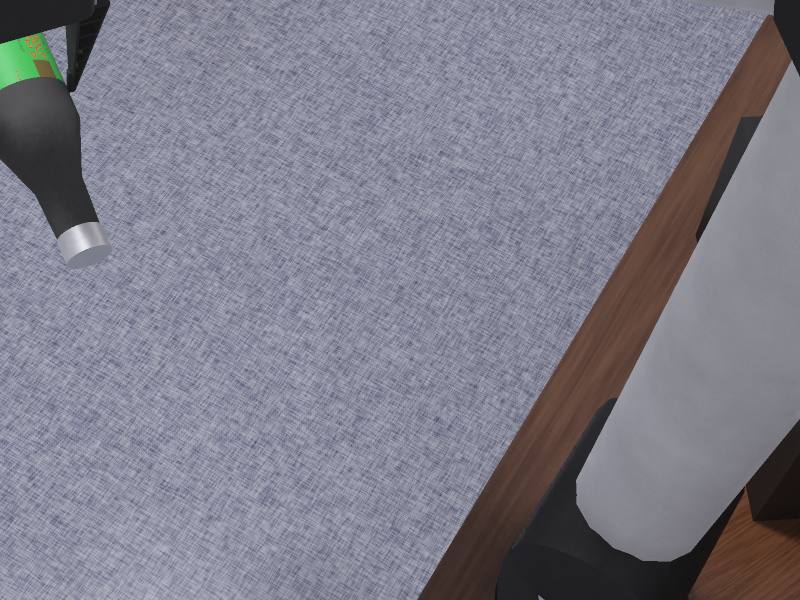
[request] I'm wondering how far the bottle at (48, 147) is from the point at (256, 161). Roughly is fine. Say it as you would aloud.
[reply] One hundred twenty-eight centimetres
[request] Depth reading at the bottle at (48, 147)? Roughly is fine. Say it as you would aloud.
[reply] Ninety-one centimetres
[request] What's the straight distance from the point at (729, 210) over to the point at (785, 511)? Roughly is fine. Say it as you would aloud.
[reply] Fifty-nine centimetres
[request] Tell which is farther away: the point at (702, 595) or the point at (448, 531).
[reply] The point at (448, 531)
